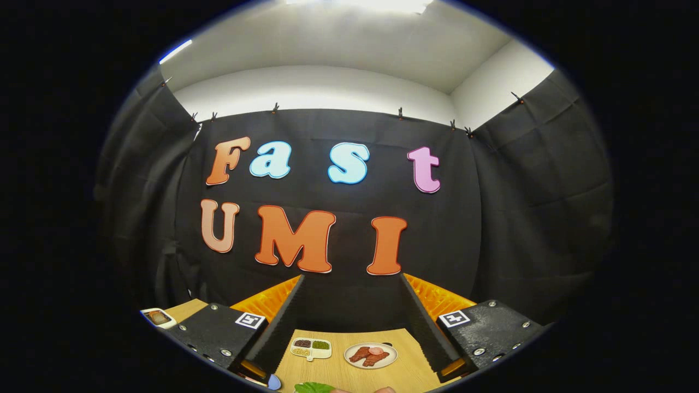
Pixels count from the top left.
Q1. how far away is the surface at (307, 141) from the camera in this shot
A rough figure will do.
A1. Roughly 82 cm from the viewpoint.

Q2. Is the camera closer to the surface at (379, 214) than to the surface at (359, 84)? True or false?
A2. True

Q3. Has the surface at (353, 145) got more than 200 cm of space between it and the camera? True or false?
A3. False

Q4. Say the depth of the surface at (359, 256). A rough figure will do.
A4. 68 cm or so.

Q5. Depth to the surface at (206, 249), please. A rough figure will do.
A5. That's 69 cm.

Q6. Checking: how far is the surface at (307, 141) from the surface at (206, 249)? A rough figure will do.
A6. Approximately 87 cm.

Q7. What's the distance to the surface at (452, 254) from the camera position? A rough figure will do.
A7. It's roughly 69 cm from the lens.

